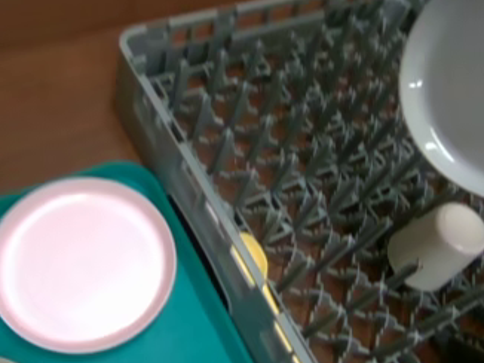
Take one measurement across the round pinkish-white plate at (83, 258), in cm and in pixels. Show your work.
True span ≈ 18.5 cm
Opposite edges: (83, 177), (83, 353)
Span in the image = 353 − 177 = 176 px
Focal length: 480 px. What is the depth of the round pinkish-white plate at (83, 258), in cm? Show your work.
Distance from the camera = focal length × true span / span in the image = 480 × 18.5 / 176 = 50.5 cm
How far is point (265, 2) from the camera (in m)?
0.626
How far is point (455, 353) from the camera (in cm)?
9.1
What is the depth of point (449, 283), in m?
0.557
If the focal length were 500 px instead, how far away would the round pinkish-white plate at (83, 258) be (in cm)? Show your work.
Distance from the camera = focal length × true span / span in the image = 500 × 18.5 / 176 = 52.6 cm
